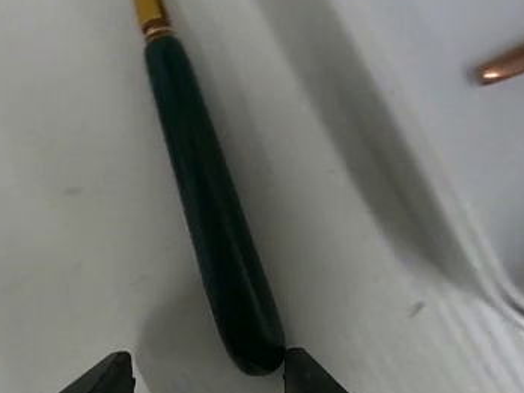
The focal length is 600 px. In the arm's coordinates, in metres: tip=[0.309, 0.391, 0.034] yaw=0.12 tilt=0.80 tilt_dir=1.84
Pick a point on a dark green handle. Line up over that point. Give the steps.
Dark green handle: pixel (234, 279)
Spot straight below the gripper: (211, 360)
Error right in the picture ≈ 0.008 m
Error up in the picture ≈ 0.022 m
Picture right, in the arm's axes = (cos(yaw), sin(yaw)) = (cos(0.12), sin(0.12)) = (0.993, 0.120)
Picture up, in the arm's axes = (-sin(yaw), cos(yaw)) = (-0.120, 0.993)
Move = error right · picture right + error up · picture up = 0.008 · (0.993, 0.120) + 0.022 · (-0.120, 0.993) = (0.005, 0.023) m
Target = tip + move = (0.309, 0.391) + (0.005, 0.023) = (0.314, 0.414) m
Distance to move = √(0.005² + 0.023²) = 0.024 m
Lined up before moving (within 0.02 m)? 0.024 ≥ 0.02, so no
